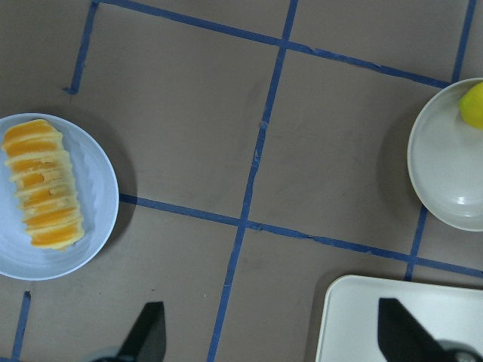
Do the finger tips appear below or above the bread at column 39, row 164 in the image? below
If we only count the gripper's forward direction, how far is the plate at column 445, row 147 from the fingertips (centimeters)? 32 centimeters
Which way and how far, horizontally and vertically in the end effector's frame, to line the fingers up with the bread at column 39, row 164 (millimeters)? left: 244 millimeters, then up: 50 millimeters
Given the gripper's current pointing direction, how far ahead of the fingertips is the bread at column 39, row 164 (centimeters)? 24 centimeters
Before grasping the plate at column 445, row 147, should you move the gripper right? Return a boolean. true
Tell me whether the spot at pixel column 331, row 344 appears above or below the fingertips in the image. below
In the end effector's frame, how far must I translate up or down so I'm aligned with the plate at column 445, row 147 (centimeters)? up: 7 centimeters
